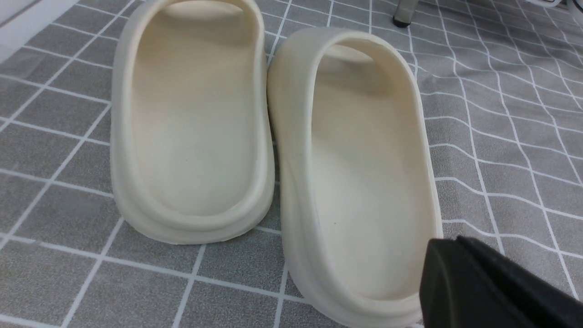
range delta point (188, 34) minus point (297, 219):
10.1 cm
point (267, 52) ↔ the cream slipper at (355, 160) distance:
16.2 cm
